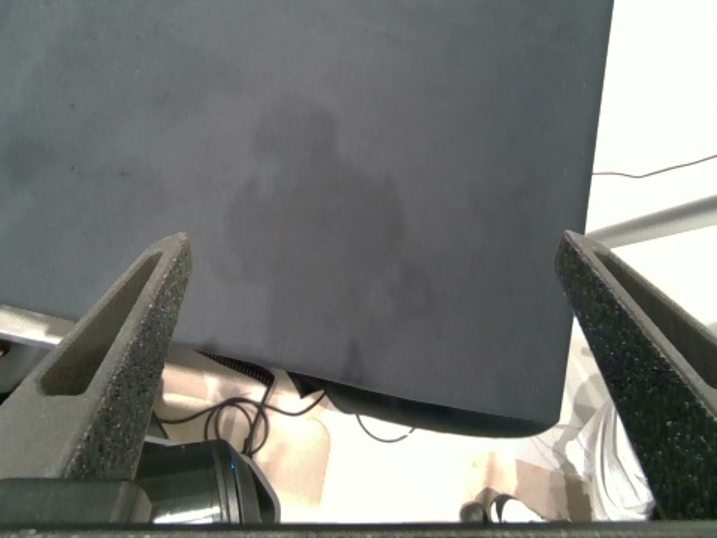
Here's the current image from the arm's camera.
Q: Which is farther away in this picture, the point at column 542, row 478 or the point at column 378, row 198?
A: The point at column 542, row 478.
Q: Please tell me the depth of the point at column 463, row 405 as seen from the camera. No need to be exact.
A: 37 cm.
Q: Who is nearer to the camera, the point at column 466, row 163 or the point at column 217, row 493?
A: The point at column 217, row 493.
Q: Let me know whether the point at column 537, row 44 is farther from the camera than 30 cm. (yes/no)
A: Yes.
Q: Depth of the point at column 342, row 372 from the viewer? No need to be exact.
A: 35 cm.
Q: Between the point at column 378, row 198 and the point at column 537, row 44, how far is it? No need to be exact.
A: 20 cm.
